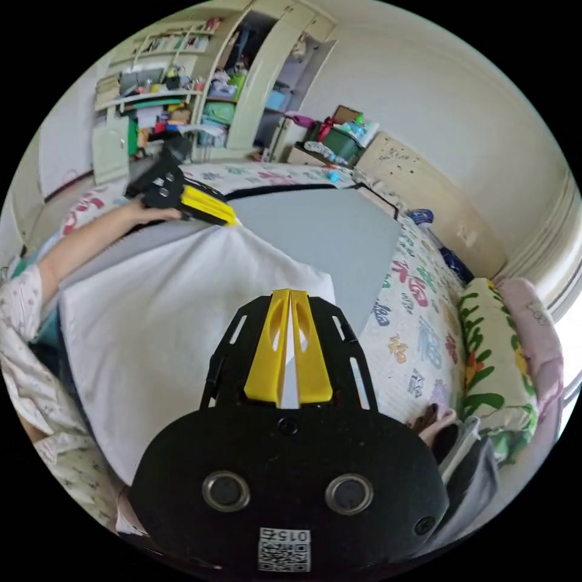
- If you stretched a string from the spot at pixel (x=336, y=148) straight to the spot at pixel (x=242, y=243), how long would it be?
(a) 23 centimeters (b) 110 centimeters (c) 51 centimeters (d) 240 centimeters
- (d)
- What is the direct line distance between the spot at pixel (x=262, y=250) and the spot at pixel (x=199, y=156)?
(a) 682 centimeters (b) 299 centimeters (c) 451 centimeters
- (b)
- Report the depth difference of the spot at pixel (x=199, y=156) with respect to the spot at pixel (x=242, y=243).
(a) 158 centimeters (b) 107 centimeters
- (a)
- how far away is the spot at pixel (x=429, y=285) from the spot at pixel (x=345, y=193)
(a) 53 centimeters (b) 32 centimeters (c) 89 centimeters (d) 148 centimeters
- (c)
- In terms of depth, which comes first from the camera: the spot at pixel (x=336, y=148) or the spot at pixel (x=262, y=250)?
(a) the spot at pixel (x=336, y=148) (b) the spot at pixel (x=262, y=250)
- (b)
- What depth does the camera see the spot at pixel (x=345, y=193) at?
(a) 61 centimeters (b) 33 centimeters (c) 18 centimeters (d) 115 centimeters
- (d)
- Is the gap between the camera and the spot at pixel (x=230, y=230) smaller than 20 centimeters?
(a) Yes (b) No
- (b)
